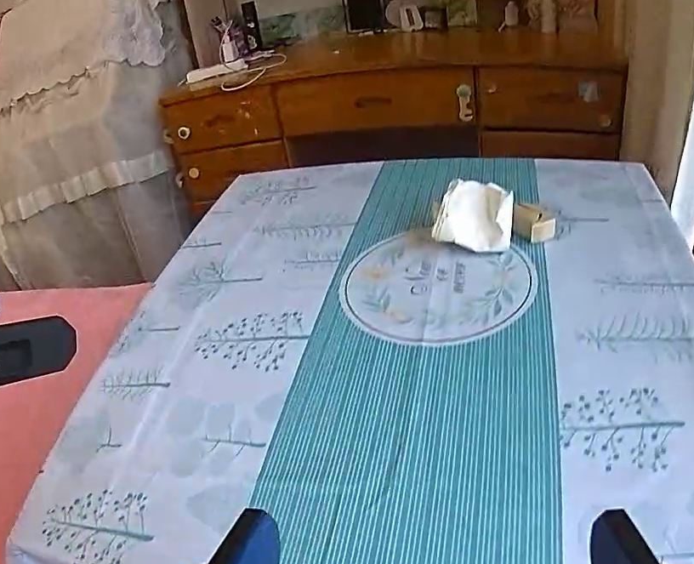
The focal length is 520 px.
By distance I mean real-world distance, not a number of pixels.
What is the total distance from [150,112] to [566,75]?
3.653 feet

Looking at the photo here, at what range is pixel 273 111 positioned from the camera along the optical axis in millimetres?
1277

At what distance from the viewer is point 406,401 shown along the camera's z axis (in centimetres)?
41.9

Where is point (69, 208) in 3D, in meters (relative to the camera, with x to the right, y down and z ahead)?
(-0.880, -0.259, 1.483)

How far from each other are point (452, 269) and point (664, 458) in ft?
0.969

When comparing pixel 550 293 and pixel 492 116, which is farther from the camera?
pixel 492 116

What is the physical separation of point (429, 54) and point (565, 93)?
331 mm

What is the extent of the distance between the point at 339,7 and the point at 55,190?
1034 millimetres

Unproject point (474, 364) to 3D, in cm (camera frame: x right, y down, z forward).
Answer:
(10.9, 7.0, 43.6)

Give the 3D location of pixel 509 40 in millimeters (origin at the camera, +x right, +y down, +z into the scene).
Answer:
(393, -650, 1228)

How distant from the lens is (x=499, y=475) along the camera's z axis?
0.344 metres

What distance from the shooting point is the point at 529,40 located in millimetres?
1213

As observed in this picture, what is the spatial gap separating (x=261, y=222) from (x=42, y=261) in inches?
51.58

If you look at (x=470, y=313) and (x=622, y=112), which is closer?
(x=470, y=313)

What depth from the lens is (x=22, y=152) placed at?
1433mm

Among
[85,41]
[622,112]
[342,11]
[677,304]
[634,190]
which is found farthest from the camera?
[342,11]

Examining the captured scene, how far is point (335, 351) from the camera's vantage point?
0.483m

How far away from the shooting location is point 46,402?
2.322 ft

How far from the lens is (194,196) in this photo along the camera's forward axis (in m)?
1.493

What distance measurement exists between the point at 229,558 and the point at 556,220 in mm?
584

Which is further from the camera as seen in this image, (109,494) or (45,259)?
(45,259)

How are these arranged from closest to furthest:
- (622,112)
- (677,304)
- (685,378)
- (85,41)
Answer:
(685,378)
(677,304)
(622,112)
(85,41)

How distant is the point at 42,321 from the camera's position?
15.6cm
